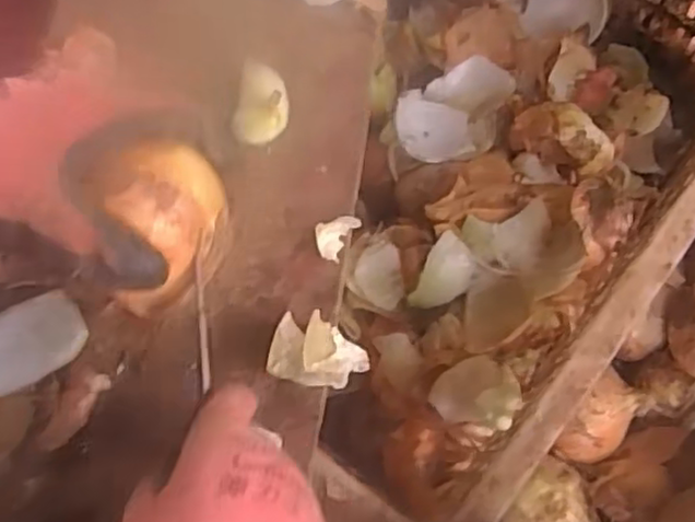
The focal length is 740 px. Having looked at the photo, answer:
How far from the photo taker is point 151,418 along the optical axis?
394 millimetres

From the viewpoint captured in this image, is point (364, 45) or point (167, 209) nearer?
point (167, 209)

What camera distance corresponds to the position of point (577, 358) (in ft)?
1.283

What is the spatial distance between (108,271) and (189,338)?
10.0cm

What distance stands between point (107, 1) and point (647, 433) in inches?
20.24

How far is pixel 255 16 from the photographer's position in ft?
1.517

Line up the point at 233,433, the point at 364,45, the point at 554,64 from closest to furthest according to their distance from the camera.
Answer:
the point at 233,433
the point at 364,45
the point at 554,64

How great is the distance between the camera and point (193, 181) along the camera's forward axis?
35.4 cm

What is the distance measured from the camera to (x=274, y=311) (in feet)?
1.335

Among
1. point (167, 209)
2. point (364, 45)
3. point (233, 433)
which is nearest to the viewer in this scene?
point (233, 433)

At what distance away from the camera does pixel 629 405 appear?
0.581 meters

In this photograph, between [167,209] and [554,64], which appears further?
[554,64]

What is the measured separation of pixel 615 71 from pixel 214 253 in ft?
1.549

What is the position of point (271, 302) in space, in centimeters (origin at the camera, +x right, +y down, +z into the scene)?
(-4.1, 2.3, 40.9)

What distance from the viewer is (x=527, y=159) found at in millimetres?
623

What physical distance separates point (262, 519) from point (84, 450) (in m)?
0.159

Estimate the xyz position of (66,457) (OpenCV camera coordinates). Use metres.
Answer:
(-0.142, 0.100, 0.390)

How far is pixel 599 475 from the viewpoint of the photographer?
57.4cm

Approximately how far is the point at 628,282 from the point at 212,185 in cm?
23.0

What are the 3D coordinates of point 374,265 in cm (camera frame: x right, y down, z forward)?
(2.1, 0.3, 57.4)

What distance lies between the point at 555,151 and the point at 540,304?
0.158m

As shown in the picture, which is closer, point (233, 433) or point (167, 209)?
point (233, 433)

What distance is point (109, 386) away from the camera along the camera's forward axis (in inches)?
15.71
